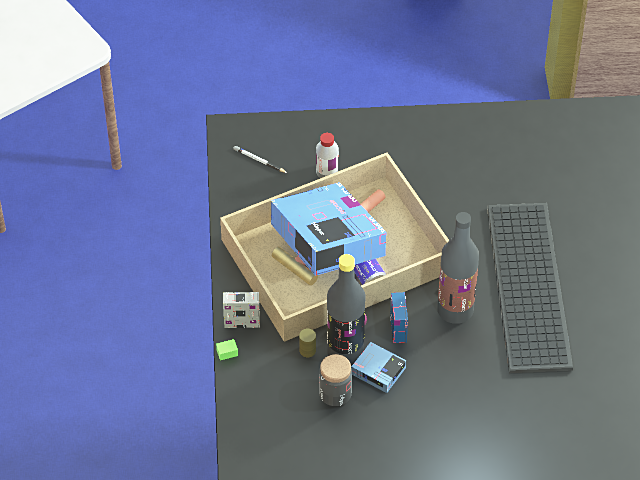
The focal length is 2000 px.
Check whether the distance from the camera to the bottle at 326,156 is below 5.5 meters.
Yes.
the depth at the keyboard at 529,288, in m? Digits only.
4.18
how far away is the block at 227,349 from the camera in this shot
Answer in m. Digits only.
4.08
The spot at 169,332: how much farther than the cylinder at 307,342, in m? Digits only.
1.23
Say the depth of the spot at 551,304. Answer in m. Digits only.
4.15
